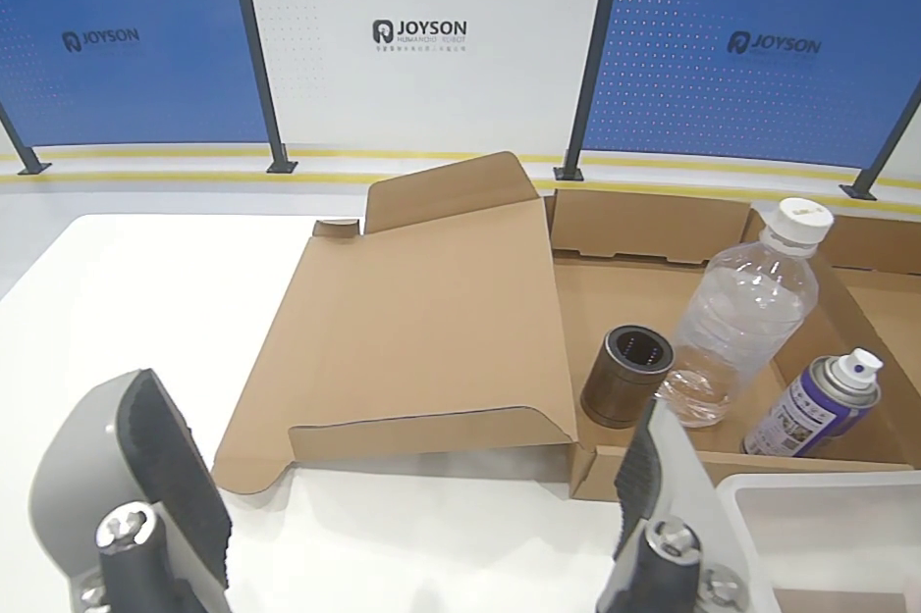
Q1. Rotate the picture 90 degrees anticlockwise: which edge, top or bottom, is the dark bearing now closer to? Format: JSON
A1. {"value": "top"}

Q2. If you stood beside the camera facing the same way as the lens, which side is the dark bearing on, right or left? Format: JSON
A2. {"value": "right"}

